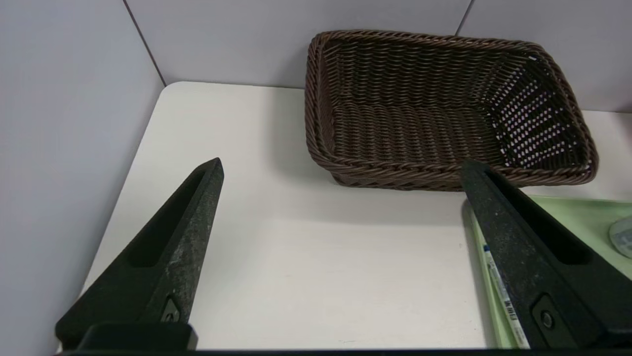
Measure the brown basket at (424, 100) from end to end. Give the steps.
True span ≈ 29.9 cm
Endpoints: (305, 105), (583, 122)
Span in pixels = √((583 - 305)² + (122 - 105)²) = 279 px
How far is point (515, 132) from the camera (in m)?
0.413
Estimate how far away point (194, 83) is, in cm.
48.3
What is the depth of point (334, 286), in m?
0.340
